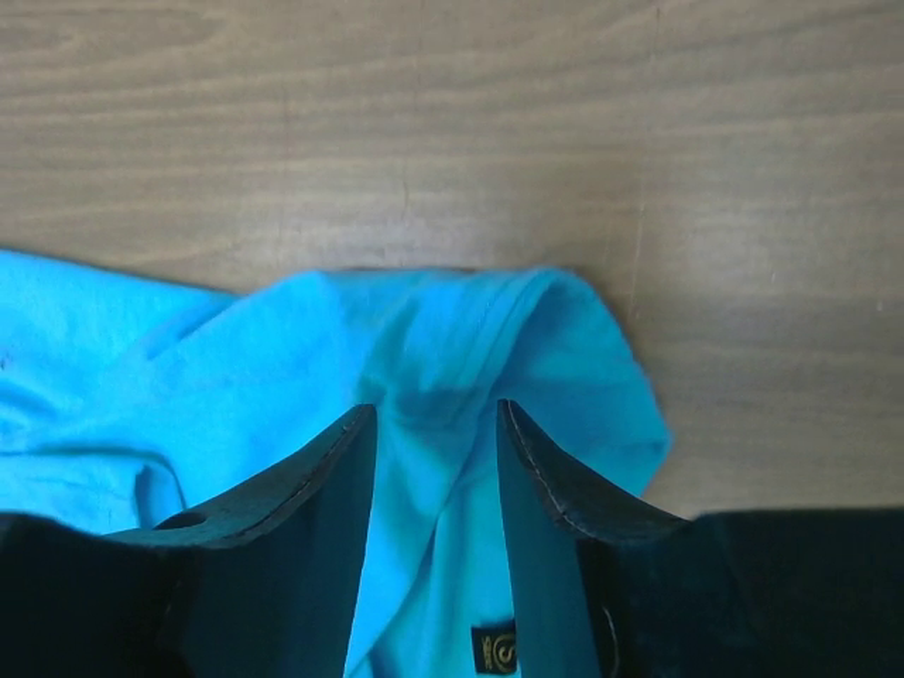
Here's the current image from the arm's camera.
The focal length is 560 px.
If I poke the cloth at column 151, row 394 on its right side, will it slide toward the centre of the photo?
No.
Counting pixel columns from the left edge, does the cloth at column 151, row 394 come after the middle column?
No.
